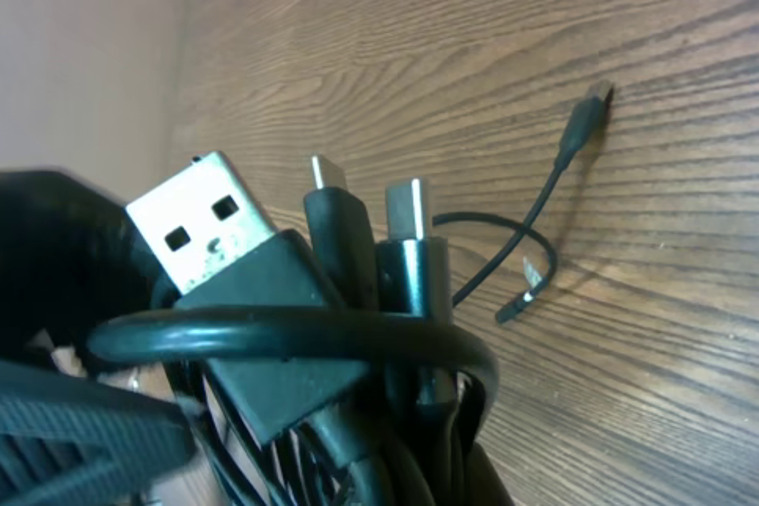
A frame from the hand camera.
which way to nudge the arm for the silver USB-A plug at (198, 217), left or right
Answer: left
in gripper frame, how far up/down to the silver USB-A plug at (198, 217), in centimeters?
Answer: up: 4.5
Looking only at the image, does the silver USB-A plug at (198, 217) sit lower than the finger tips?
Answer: no
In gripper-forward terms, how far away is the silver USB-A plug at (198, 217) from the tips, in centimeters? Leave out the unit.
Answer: 1.0
